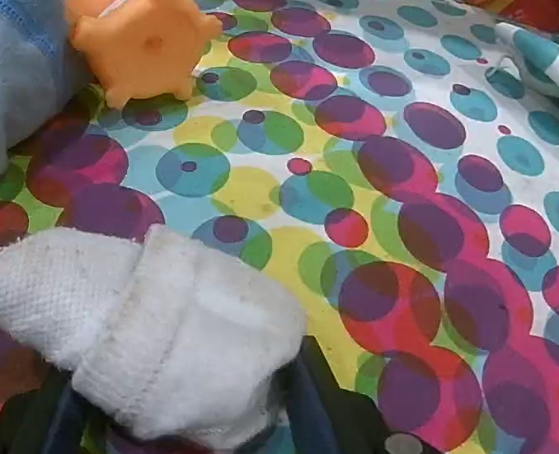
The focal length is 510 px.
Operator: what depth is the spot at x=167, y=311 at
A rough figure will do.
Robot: About 10 centimetres from the camera.
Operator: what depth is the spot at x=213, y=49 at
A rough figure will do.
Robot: About 22 centimetres from the camera.
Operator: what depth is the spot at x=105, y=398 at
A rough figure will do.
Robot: About 9 centimetres from the camera.
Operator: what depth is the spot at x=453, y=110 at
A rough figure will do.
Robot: About 21 centimetres from the camera.
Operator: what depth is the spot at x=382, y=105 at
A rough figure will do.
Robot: About 21 centimetres from the camera.
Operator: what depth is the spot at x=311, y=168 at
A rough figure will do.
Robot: About 18 centimetres from the camera.
